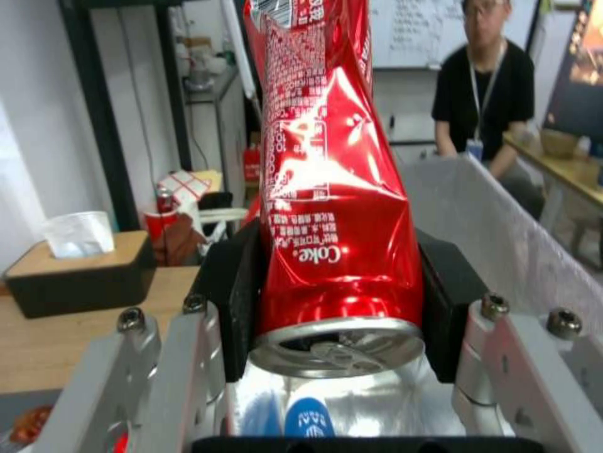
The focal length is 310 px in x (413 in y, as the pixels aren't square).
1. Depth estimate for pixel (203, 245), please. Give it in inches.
39.5 inches.
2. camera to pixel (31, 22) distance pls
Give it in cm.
59.9 centimetres.
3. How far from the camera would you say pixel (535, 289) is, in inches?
9.7 inches.
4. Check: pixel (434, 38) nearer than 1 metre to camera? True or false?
False.
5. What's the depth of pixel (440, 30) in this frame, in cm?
201.5 centimetres.
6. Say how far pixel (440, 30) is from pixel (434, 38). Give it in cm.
4.7 centimetres.
